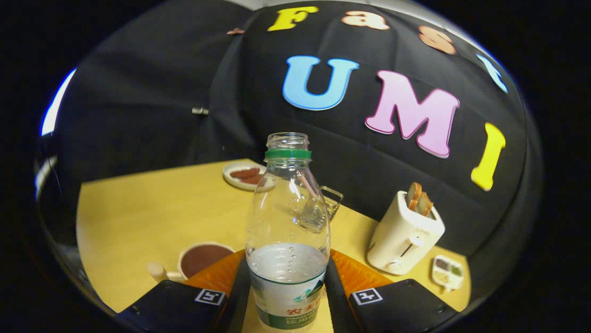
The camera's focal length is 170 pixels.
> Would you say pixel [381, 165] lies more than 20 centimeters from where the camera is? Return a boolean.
True
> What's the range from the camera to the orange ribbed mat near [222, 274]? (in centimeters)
About 8.6 centimeters from the camera.
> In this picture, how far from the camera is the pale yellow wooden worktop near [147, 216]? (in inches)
10.7 inches from the camera.
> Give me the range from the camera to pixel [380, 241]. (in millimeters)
Somewhere near 284 millimeters.
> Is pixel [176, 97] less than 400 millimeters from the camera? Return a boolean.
False
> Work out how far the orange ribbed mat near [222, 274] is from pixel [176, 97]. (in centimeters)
Somewhere around 107.1 centimeters.
